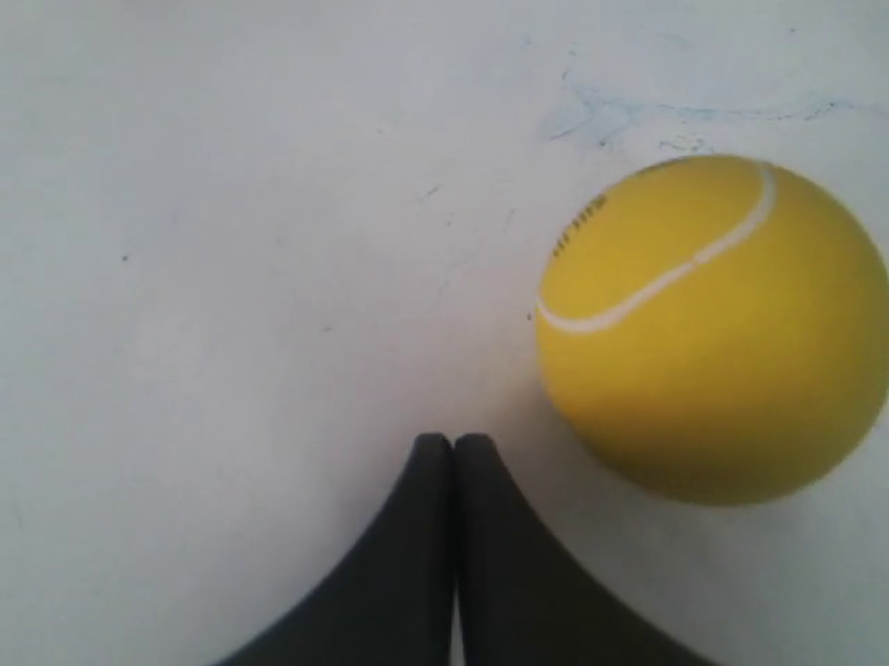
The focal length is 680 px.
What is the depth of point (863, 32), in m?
0.222
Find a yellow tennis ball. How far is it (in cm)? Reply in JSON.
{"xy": [714, 299], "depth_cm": 9.9}
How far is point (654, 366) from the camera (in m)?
0.104
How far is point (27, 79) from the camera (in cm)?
15.1
